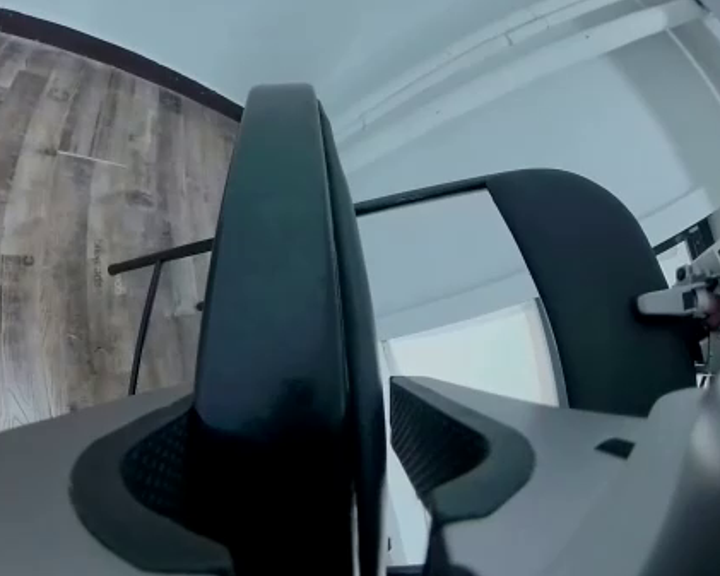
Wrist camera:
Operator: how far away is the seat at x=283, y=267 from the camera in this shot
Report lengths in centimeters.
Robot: Approximately 10.1 cm.
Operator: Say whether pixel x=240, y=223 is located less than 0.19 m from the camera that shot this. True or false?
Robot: True.
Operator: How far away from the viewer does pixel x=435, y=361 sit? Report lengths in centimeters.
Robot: Roughly 136.8 cm from the viewpoint.
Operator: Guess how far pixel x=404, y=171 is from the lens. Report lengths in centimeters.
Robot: The camera is 103.7 cm from pixel x=404, y=171.
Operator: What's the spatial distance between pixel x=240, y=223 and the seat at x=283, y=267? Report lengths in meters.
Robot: I get 0.029 m.
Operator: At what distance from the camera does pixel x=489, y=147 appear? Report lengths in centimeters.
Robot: About 88.9 cm.
